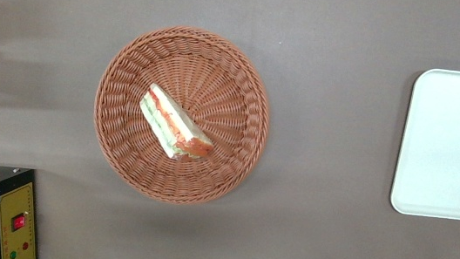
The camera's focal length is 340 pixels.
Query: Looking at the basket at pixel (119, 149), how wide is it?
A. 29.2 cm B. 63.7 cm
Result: A.
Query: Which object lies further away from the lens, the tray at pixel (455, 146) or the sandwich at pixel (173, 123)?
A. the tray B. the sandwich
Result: A.
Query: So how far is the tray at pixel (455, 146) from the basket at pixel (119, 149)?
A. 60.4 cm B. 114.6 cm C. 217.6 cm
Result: A.
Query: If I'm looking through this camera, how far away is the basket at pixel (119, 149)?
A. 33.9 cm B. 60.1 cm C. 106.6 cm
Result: B.
